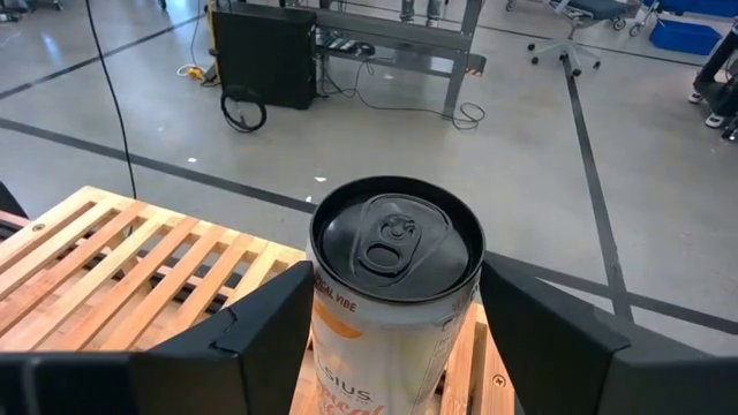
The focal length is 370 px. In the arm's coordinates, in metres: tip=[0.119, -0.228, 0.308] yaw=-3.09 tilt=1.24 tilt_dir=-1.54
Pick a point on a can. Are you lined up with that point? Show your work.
Can: pixel (396, 288)
Going straight down, the gripper lands at: (402, 275)
Gap right in the picture ≈ -0.002 m
Gap up in the picture ≈ -0.004 m
Picture right, in the arm's axes = (cos(yaw), sin(yaw)) = (cos(-3.09), sin(-3.09)) = (-0.999, -0.052)
Picture up, in the arm's axes = (-sin(yaw), cos(yaw)) = (0.052, -0.999)
Move = gap right × picture right + gap up × picture up = -0.002 × (-0.999, -0.052) + (-0.004) × (0.052, -0.999) = (0.002, 0.004) m
Goal = tip + move = (0.119, -0.228) + (0.002, 0.004) = (0.121, -0.224) m
Length of the move = √(0.002² + 0.004²) = 0.004 m
Lined up (within 0.02 m)? 0.004 < 0.02, so yes
